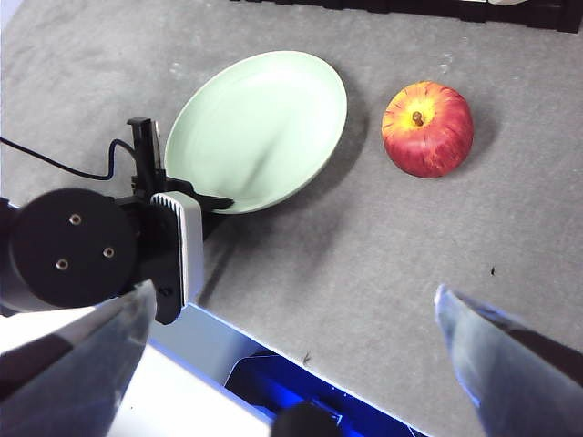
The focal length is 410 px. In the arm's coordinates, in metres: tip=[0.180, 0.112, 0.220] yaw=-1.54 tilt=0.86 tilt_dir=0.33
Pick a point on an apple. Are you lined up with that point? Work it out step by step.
Apple: pixel (427, 127)
Where the gripper would land if lowered straight down: (386, 364)
Gap right in the picture ≈ 0.053 m
Gap up in the picture ≈ 0.159 m
Picture right, in the arm's axes = (cos(yaw), sin(yaw)) = (cos(-1.54), sin(-1.54)) = (0.031, -1.000)
Picture up, in the arm's axes = (-sin(yaw), cos(yaw)) = (1.000, 0.031)
Move = gap right × picture right + gap up × picture up = 0.053 × (0.031, -1.000) + 0.159 × (1.000, 0.031) = (0.161, -0.048) m
Goal = tip + move = (0.180, 0.112) + (0.161, -0.048) = (0.341, 0.064) m
Distance to move = √(0.161² + (-0.048)²) = 0.168 m
Lined up (within 0.02 m)? 0.168 ≥ 0.02, so no
